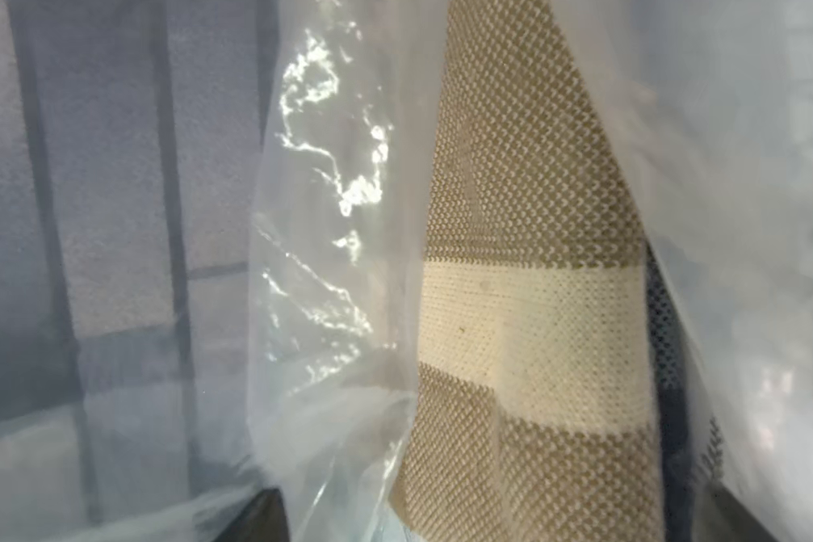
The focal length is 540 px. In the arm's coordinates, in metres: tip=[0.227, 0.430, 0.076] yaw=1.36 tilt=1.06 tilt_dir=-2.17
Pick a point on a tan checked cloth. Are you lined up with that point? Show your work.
Tan checked cloth: pixel (527, 487)
Going straight down, the gripper lands at: (595, 471)
Offset right in the image ≈ -0.013 m
Offset up in the image ≈ -0.009 m
Image right, in the arm's axes = (cos(yaw), sin(yaw)) = (cos(1.36), sin(1.36)) = (0.209, 0.978)
Image up, in the arm's axes = (-sin(yaw), cos(yaw)) = (-0.978, 0.209)
Move = offset right × image right + offset up × image up = -0.013 × (0.209, 0.978) + (-0.009) × (-0.978, 0.209) = (0.006, -0.015) m
New position = tip + move = (0.227, 0.430) + (0.006, -0.015) = (0.233, 0.415) m
Distance to move = √(0.006² + (-0.015)²) = 0.016 m
Lined up (within 0.02 m)? 0.016 < 0.02, so yes
